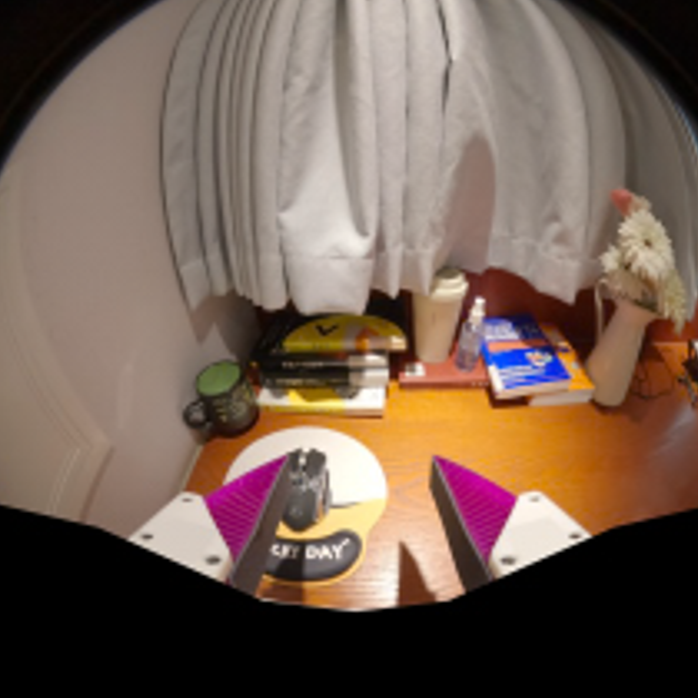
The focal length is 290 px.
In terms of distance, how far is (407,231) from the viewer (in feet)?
1.10

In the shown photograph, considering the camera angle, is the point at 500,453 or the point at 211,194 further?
the point at 500,453

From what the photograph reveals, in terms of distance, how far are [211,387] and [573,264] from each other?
0.58 metres

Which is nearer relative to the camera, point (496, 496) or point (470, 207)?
point (496, 496)

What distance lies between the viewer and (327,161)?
286 mm

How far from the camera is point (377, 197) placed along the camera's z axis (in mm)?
289

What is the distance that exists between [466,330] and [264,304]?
314mm

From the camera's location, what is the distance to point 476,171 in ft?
1.03

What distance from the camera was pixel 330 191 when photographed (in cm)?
29.9

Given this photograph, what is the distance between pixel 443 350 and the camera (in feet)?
1.64

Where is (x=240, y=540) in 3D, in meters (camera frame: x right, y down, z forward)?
(-0.037, 0.065, 0.078)

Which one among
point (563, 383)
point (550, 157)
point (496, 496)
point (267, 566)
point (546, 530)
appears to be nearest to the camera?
point (546, 530)

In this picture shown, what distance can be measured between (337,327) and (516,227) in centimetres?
37.9

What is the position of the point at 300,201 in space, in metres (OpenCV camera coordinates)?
(-0.057, -0.172, 0.304)

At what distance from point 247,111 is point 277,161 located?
88 millimetres

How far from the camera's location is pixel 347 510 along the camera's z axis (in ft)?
1.08

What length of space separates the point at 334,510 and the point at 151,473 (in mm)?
258

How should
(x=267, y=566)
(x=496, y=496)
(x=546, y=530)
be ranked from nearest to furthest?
(x=546, y=530)
(x=496, y=496)
(x=267, y=566)

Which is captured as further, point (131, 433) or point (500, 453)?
point (500, 453)

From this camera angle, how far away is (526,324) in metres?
0.53

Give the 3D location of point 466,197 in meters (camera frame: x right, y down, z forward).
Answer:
(0.164, -0.213, 0.344)

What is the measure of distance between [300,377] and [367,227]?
27.5 centimetres

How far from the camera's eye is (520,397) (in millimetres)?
453
